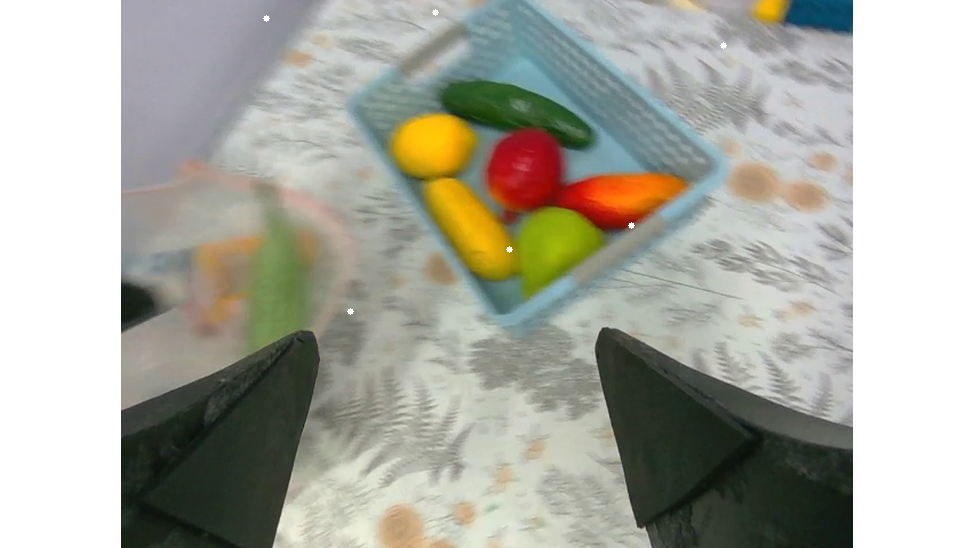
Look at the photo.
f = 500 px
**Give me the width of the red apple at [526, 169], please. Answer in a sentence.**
That'd be about 0.07 meters.

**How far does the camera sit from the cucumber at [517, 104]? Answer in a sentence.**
I'd estimate 0.48 meters.

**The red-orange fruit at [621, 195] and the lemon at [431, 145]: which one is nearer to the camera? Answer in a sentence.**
The red-orange fruit is in front.

